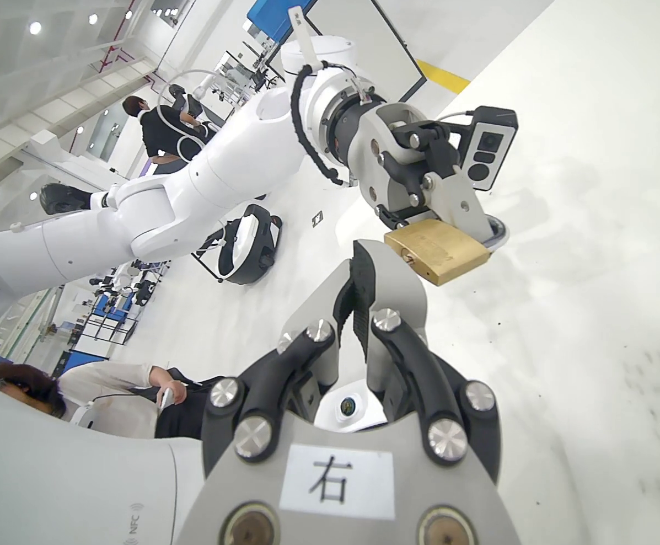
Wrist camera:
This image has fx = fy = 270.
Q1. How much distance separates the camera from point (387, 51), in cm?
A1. The camera is 172.4cm from point (387, 51).

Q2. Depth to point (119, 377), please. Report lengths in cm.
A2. Looks like 109.5cm.

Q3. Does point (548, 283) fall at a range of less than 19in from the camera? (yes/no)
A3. Yes

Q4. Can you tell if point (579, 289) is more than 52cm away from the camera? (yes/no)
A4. No

